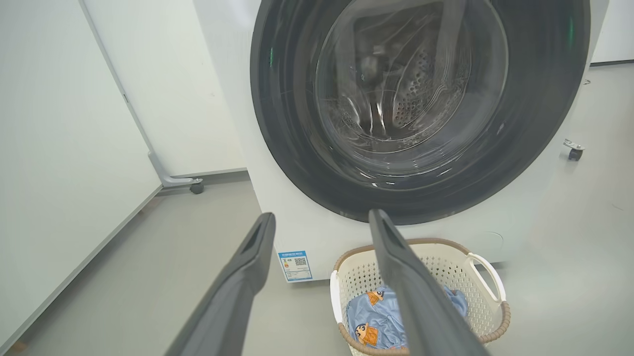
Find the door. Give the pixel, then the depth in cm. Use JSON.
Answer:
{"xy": [288, 163], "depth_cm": 42.3}

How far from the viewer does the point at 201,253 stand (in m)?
0.780

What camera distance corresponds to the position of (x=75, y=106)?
0.734 m

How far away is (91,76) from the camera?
79.7 centimetres

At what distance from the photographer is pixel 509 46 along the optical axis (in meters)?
0.333

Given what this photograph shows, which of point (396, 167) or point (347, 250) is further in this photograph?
point (347, 250)

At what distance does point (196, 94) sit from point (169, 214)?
1.629 feet

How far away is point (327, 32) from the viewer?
0.353 metres

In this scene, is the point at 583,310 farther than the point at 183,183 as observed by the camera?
No

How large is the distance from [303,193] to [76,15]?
96.8cm

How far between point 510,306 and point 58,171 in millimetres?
1198

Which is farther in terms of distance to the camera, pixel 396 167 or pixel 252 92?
pixel 396 167

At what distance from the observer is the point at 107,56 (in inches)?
33.88

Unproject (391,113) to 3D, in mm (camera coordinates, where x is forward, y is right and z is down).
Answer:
(458, 140, -110)

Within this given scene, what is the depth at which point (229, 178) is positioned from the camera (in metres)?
1.169

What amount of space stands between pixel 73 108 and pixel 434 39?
3.273ft

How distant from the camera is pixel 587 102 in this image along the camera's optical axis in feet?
4.750

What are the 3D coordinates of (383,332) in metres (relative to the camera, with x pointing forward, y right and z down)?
(0.452, 0.125, 0.298)
